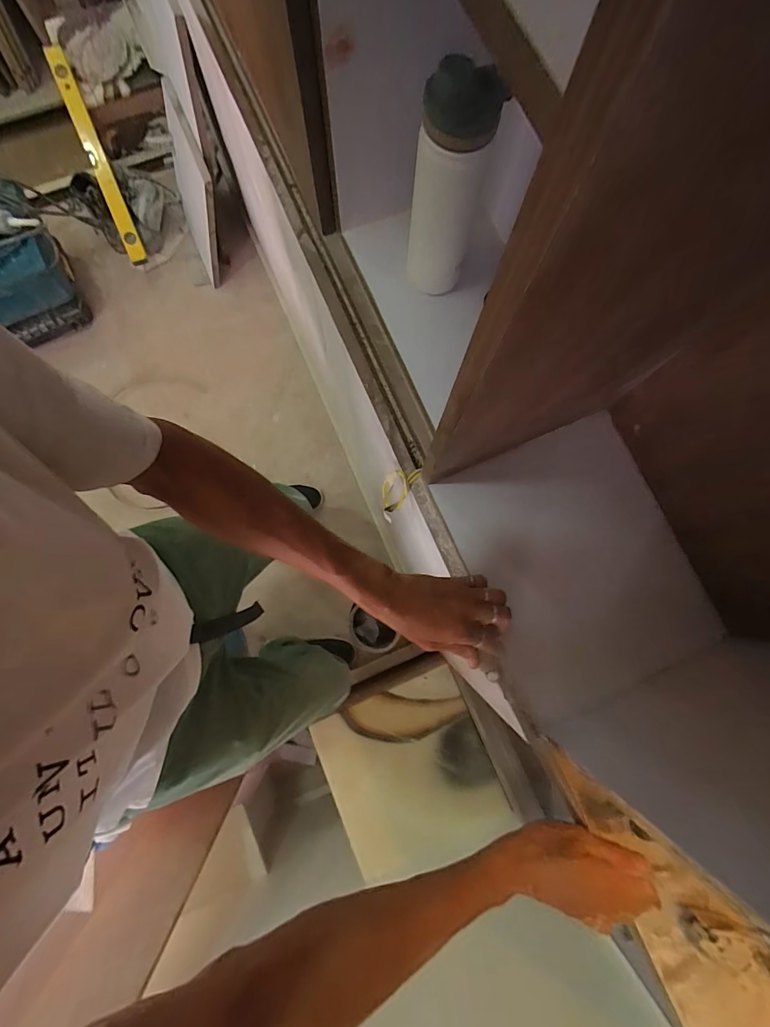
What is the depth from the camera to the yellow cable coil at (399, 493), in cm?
52.3
